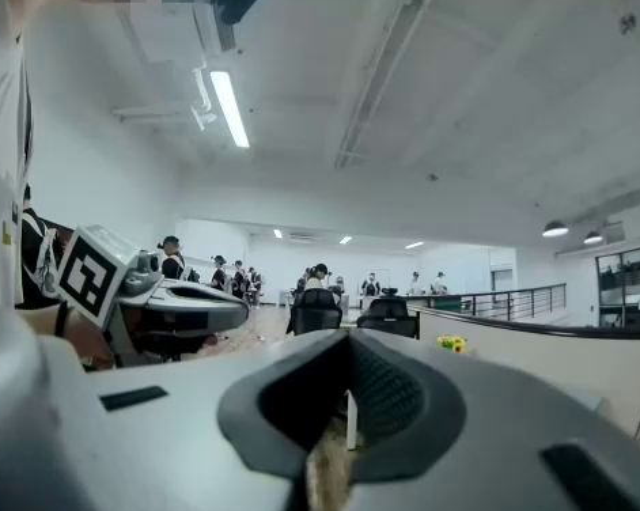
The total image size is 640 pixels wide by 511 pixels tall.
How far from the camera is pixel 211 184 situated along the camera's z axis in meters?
3.473

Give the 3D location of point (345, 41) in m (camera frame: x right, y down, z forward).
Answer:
(0.176, -2.064, 1.355)

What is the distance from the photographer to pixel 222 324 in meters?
0.221

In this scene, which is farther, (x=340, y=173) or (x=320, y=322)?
(x=340, y=173)

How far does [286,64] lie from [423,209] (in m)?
3.407

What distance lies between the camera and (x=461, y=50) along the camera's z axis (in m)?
1.203

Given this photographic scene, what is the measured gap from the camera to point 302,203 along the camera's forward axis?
3577 mm

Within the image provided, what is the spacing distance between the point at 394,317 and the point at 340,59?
8.476 ft

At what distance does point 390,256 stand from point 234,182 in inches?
176.20

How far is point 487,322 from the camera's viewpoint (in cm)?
108.4

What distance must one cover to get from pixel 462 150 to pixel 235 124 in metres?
3.572

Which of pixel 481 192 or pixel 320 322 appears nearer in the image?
pixel 320 322

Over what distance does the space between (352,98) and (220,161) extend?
272.7cm

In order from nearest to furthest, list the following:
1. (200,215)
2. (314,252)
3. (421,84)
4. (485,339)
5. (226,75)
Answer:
(485,339)
(226,75)
(421,84)
(200,215)
(314,252)

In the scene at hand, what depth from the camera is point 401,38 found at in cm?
121.4

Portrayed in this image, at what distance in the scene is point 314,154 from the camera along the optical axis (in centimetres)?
338.0

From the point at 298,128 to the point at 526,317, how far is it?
23.893 feet

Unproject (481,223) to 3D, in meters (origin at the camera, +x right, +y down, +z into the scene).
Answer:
(3.617, -0.628, 3.729)

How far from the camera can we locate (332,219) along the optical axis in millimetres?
3600

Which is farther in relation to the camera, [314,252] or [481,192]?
[314,252]

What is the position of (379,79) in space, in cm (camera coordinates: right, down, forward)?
(63.1, -199.9, 176.1)

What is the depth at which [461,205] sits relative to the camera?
12.100 ft

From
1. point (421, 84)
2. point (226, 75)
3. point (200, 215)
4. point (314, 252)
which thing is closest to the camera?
point (226, 75)
